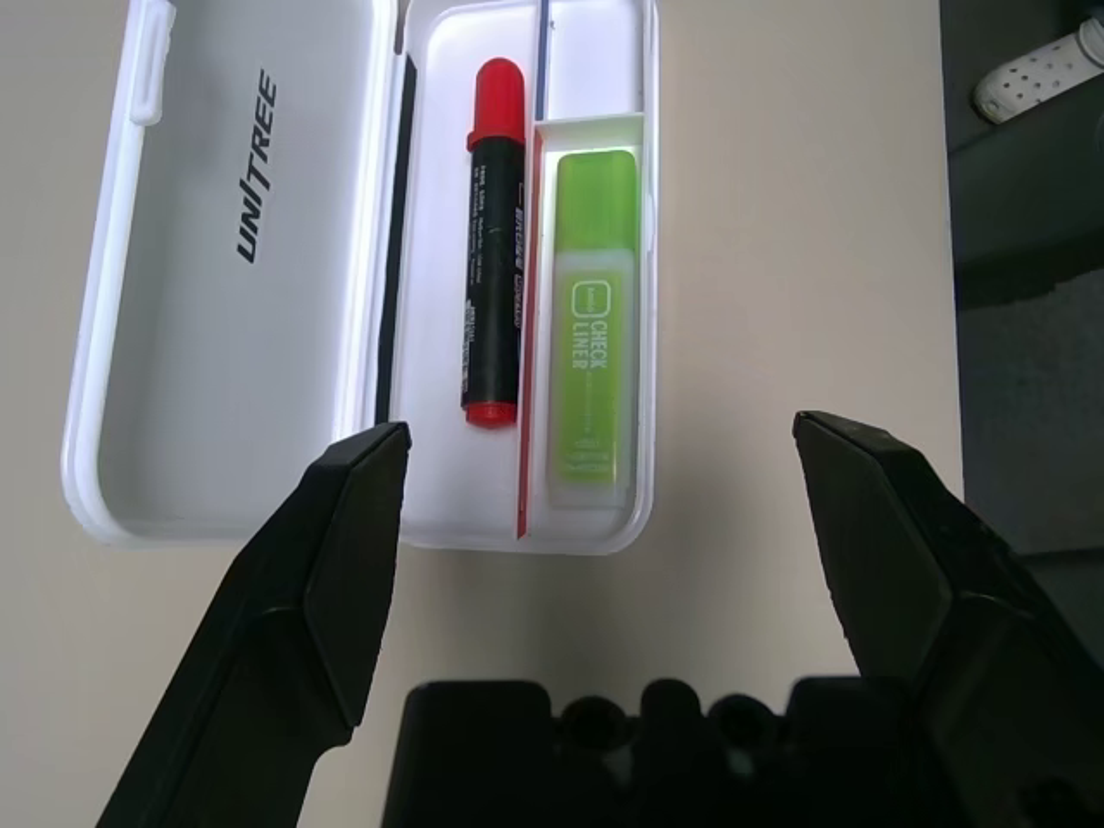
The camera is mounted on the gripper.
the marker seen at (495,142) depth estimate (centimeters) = 21.8
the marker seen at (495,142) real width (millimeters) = 17
